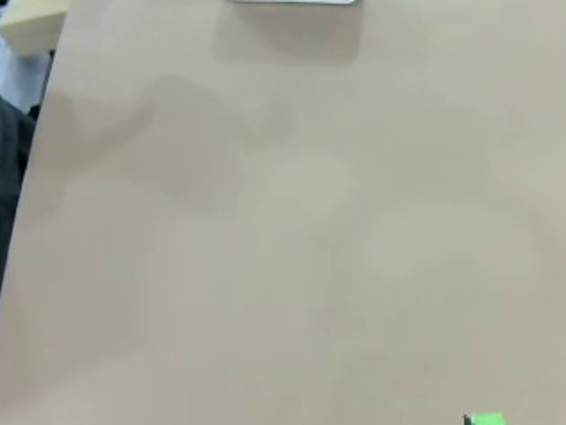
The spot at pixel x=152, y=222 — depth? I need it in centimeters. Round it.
54 centimeters
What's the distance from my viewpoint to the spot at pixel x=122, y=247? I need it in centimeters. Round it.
53 centimeters
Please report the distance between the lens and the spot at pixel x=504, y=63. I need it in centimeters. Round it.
54 centimeters
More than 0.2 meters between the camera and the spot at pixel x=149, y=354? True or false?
True
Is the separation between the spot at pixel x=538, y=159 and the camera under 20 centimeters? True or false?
False
